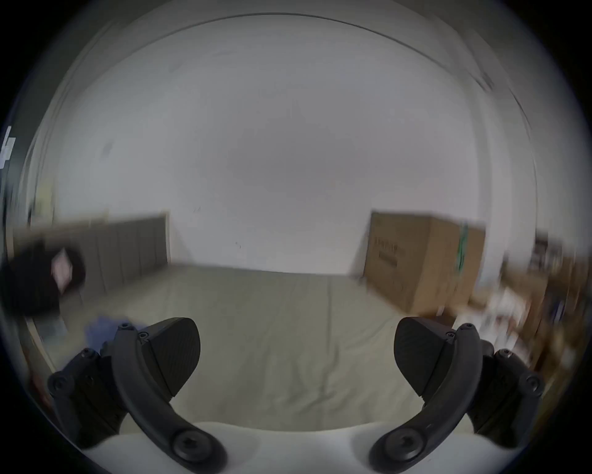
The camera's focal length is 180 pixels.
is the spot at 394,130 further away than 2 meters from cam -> No.
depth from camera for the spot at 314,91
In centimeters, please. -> ~100.6 centimeters.
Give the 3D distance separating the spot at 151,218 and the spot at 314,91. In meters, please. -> ~1.471 meters.
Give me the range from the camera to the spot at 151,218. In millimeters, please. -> ~916 millimeters.
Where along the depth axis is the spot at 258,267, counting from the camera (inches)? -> ~47.2 inches.
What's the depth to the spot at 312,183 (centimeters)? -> ~113.2 centimeters.
